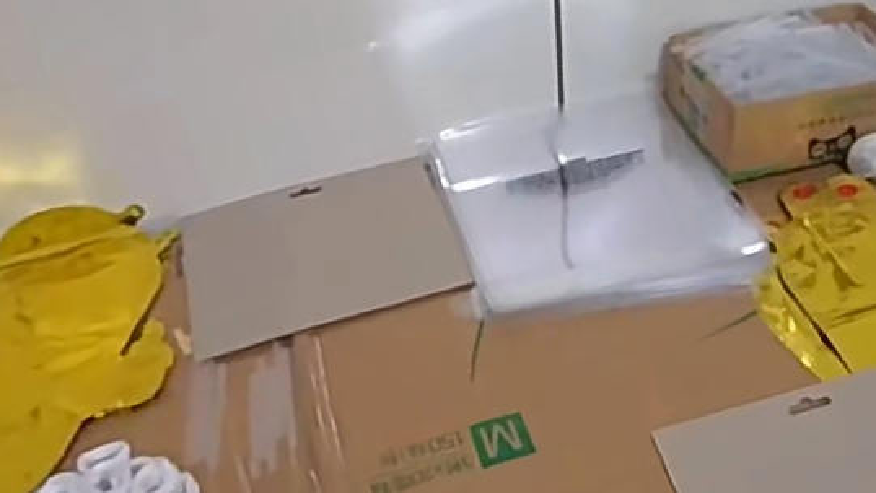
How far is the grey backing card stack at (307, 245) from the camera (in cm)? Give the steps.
Endpoints: (188, 290), (448, 215)
True size: about 20.3 cm
Size in pixels = sqrt((448 - 188)^2 + (290 - 215)^2) = 271 px
Focal length: about 940 px
Distance from the camera = focal length * true size / size in pixels = 940 * 20.3 / 271 = 70.4 cm
